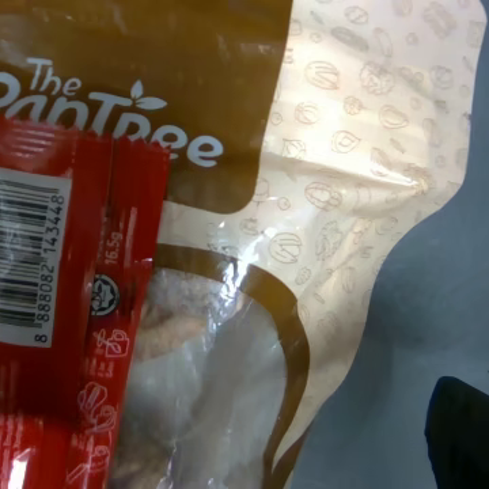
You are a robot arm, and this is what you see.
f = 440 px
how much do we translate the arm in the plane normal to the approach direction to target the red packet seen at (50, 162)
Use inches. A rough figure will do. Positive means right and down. (-1, -2)
